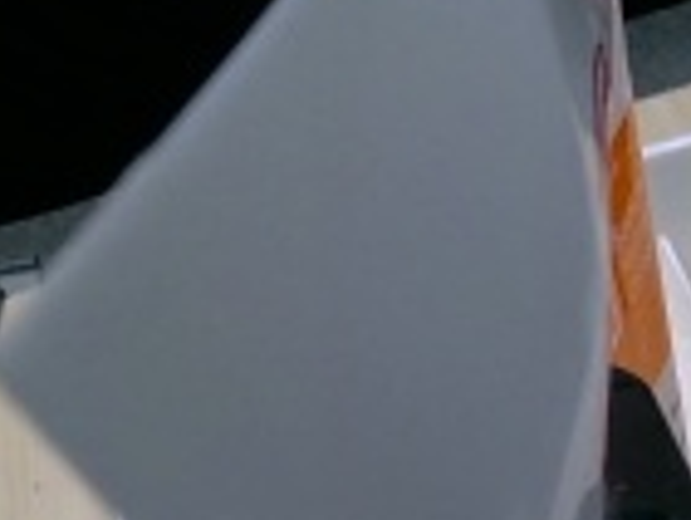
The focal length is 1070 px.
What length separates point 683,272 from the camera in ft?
1.143

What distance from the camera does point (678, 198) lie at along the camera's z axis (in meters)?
0.333

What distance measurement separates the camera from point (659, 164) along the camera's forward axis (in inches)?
12.67

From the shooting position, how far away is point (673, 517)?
0.076 metres

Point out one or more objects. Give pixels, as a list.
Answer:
- pouch [379,429]
